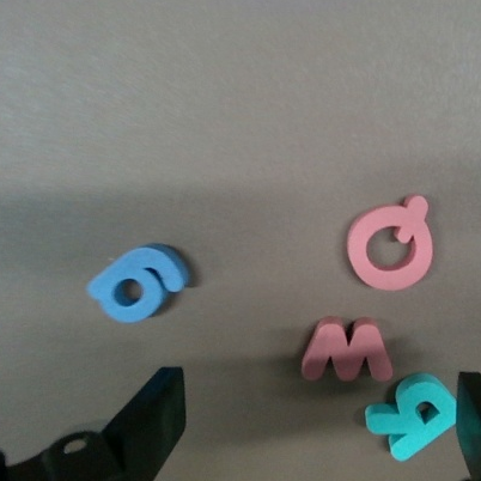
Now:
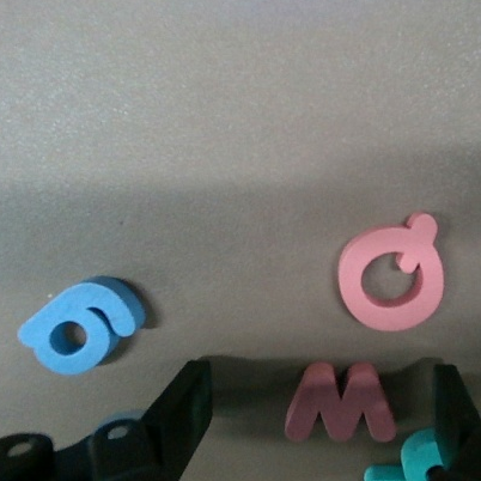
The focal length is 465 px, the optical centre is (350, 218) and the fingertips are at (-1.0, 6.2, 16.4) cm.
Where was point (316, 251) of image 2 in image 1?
[329, 225]
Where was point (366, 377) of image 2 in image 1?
[369, 329]
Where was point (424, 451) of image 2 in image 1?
[414, 390]
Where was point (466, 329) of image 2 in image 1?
[449, 290]
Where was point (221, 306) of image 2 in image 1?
[252, 270]
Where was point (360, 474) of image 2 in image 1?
[362, 407]
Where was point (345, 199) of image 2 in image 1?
[353, 183]
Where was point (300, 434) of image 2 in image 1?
[314, 375]
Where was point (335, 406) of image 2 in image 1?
[343, 353]
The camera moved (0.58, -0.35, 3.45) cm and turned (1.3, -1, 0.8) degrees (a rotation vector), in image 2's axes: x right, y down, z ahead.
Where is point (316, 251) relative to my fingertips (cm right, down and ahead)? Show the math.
Same point in image 1: (329, 225)
Lens distortion: small
Without the rotation = (329, 225) rotated by (-1.3, 1, -0.8) degrees = (337, 236)
Parallax in x = 337 - 316 = 21 px
Pixels from centre = 337 - 350 = -13 px
Depth = (focal length · move right - pixels from centre · move ahead) / parallax = (465 · 0.58 - (-13) · 3.45) / 21 = (269.7 - (-44.85)) / 21 = 314.55 / 21 = 15.0 cm
Right of the camera = (x - centre x) · depth / focal length = (316 - 350) · 15.0 / 465 = -1.1 cm
Down from the camera = (y - centre y) · depth / focal length = (251 - 218) · 15.0 / 465 = 1.1 cm
Offset = (right, down, depth) - fingertips = (-1.1, 1.1, 15.0) - (-1.0, 6.2, 16.4) = (-0.1, -5.1, -1.4) cm
If I closed now, would that point be between the fingertips? no
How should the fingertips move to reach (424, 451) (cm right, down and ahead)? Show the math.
Same point in image 1: (414, 390)
Lens distortion: small
Without the rotation = (414, 390) rotated by (-1.3, 1, -0.8) degrees = (425, 402)
Parallax in y = 402 - 451 = -49 px
Pixels from centre = 402 - 218 = 184 px
Depth = (focal length · move down - pixels from centre · move ahead) / parallax = (465 · (-0.35) - 184 · 3.45) / (-49) = (-162.75 - 634.8) / (-49) = -797.55 / (-49) = 16.3 cm
Right of the camera = (x - centre x) · depth / focal length = (424 - 350) · 16.3 / 465 = 2.6 cm
Down from the camera = (y - centre y) · depth / focal length = (451 - 218) · 16.3 / 465 = 8.2 cm
Offset = (right, down, depth) - fingertips = (2.6, 8.2, 16.3) - (-1.0, 6.2, 16.4) = (3.6, 2.0, -0.1) cm
If I closed now, would that point be between the fingertips? no
